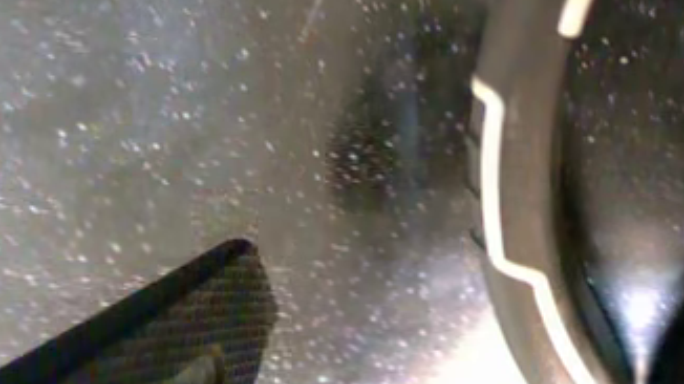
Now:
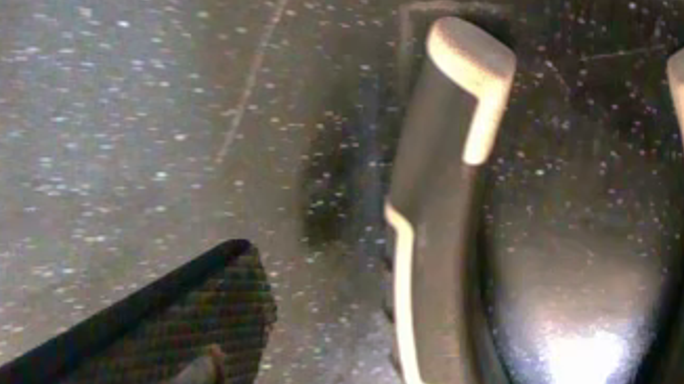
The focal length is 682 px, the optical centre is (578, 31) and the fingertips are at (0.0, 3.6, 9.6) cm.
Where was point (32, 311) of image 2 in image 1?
[120, 184]
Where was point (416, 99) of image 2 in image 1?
out of view
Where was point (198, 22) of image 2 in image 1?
out of view
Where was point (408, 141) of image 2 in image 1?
[499, 13]
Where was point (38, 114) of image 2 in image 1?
out of view
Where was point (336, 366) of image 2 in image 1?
[412, 252]
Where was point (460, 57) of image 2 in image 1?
out of view
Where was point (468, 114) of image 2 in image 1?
out of view
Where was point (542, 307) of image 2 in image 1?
[618, 200]
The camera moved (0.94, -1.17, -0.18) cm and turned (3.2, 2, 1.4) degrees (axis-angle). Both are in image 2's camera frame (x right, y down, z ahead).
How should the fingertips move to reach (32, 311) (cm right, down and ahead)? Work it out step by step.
In image 1: (120, 184)
Lens distortion: small
With the camera's turn undone = (120, 184) rotated by (-3.2, -2, -1.4) degrees = (82, 241)
Disparity in y = 241 − 311 = -70 px
Pixels from centre = 241 − 31 = 210 px
Depth = (focal length × move down − pixels from centre × move ahead) ÷ disparity = (682 × (-1.17) − 210 × (-0.18)) ÷ (-70) = (-797.94 − (-37.8)) ÷ (-70) = -760.14 ÷ (-70) = 10.9 cm
Right of the camera = (x − centre x) × depth ÷ focal length = (32 − 578) × 10.9 ÷ 682 = -8.7 cm
Down from the camera = (y − centre y) × depth ÷ focal length = (311 − 31) × 10.9 ÷ 682 = 4.5 cm
Offset = (right, down, depth) − fingertips = (-8.7, 4.5, 10.9) − (0.0, 3.6, 9.6) = (-8.7, 0.9, 1.3) cm
Between the fingers? no
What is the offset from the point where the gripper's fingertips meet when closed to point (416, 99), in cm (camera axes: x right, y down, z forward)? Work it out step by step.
In image 1: out of view, so can't triangulate
Depth ≈ 9.0 cm
Right of the camera = (x − centre x) × depth ÷ focal length = (416 − 578) × 9.0 ÷ 682 = -2.1 cm
Down from the camera = (y − centre y) × depth ÷ focal length = (99 − 31) × 9.0 ÷ 682 = 0.9 cm
Offset = (right, down, depth) − fingertips = (-2.1, 0.9, 9.0) − (0.0, 3.6, 9.6) = (-2.1, -2.7, -0.6) cm
Between the fingers? no
